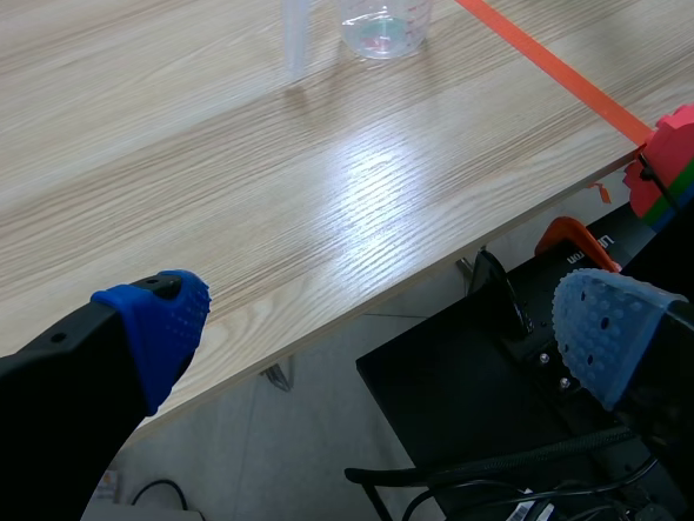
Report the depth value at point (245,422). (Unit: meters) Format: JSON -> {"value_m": 0.966}
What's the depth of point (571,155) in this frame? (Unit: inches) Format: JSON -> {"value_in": 13.0}
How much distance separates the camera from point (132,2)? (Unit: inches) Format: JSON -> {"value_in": 18.0}
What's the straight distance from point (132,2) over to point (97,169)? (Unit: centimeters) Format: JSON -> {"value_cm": 21.7}
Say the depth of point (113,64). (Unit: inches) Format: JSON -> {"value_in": 16.1}
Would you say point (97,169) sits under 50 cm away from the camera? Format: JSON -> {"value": true}
